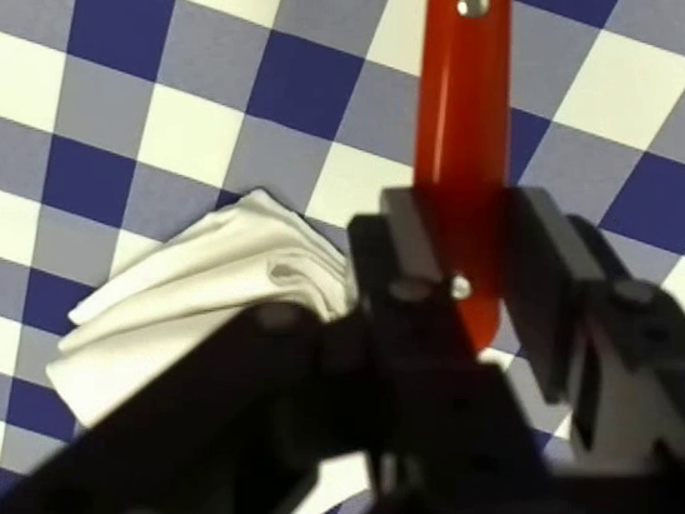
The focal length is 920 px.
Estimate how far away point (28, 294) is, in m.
0.481
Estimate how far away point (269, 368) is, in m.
0.109
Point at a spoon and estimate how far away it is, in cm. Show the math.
Location: (465, 48)
Opposite edges: (424, 20), (510, 25)
Size in the image = sqrt((510 - 424)^2 + (25 - 20)^2) = 86 px
Actual size ≈ 1.5 cm
Distance from the camera = focal length * actual size / size in the image = 920 * 1.5 / 86 = 16.0 cm
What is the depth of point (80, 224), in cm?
44.9
